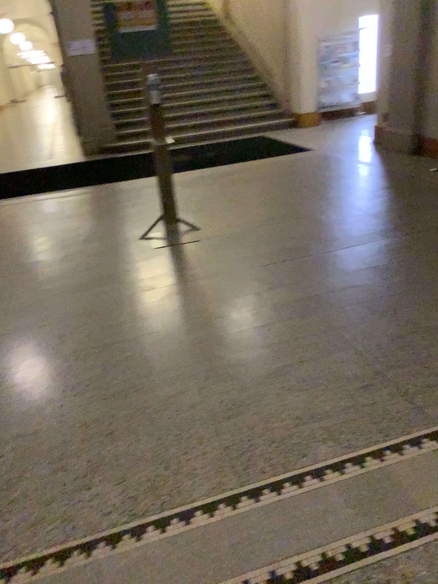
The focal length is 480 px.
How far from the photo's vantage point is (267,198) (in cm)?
496

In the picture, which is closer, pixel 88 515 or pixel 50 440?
pixel 88 515

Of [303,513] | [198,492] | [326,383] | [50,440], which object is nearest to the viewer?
[303,513]

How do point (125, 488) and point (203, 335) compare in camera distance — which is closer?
point (125, 488)

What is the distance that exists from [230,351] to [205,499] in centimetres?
94

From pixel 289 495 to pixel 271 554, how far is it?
0.23 m

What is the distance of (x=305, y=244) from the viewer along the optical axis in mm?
3736

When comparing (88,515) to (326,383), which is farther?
(326,383)

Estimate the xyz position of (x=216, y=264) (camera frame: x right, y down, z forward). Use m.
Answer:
(-0.01, -0.15, 3.53)

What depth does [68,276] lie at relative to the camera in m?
3.62

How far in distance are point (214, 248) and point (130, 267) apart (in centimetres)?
68

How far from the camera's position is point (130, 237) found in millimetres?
4285

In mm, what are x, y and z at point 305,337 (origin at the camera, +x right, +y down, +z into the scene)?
(460, 273, 2533)

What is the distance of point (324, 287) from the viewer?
3.03 meters

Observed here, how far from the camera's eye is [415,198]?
14.9 feet

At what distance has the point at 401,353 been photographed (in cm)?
232

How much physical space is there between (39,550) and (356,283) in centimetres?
225

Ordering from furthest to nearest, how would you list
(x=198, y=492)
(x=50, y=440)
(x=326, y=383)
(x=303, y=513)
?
1. (x=326, y=383)
2. (x=50, y=440)
3. (x=198, y=492)
4. (x=303, y=513)

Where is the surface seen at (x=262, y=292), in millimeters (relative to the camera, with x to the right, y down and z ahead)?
(280, 40, 3051)

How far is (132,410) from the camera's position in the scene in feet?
6.98

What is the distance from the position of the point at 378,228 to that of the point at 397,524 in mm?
2812

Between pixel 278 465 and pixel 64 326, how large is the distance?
1672mm

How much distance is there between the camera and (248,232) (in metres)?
4.09
